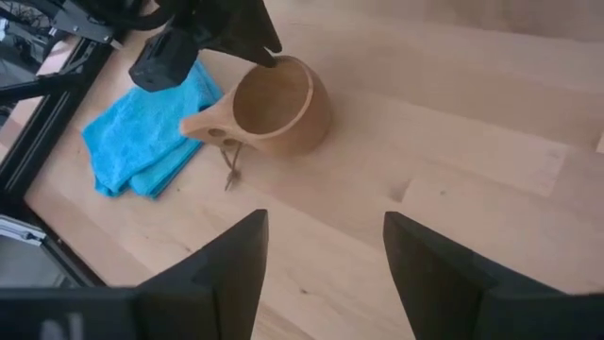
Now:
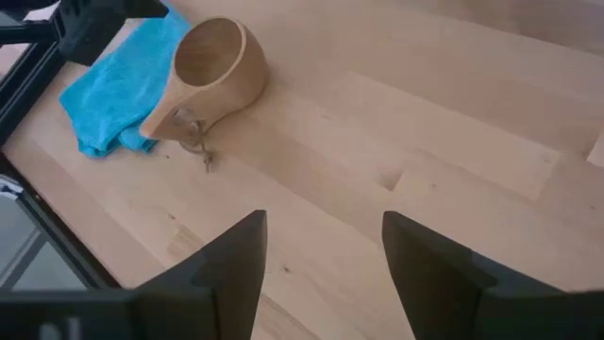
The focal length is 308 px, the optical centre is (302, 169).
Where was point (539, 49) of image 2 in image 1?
[532, 46]
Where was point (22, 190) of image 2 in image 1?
[45, 236]
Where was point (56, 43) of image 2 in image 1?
[67, 93]
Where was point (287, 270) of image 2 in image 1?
[305, 292]
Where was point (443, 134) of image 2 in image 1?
[445, 140]
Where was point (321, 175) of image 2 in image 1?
[329, 193]
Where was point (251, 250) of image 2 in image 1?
on the gripper
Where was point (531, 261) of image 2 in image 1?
[553, 261]
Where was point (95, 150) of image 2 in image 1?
[109, 191]
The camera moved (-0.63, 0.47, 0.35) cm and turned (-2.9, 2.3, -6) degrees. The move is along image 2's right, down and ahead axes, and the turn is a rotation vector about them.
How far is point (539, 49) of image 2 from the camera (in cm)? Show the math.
Same point in image 1: (532, 46)
Lens distortion: small
Corrected for the turn = (532, 46) rotated by (2.9, -2.3, 6) degrees = (530, 56)
Disparity in x = 530 - 539 = -9 px, too small to triangulate
Depth by eye ~ 27.2 cm
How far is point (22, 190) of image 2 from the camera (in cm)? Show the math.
Same point in image 1: (45, 236)
Lens distortion: small
Corrected for the turn = (45, 236) rotated by (2.9, -2.3, 6) degrees = (20, 193)
Disparity in y = 193 - 190 = 3 px, too small to triangulate
Depth by eye ~ 44.3 cm
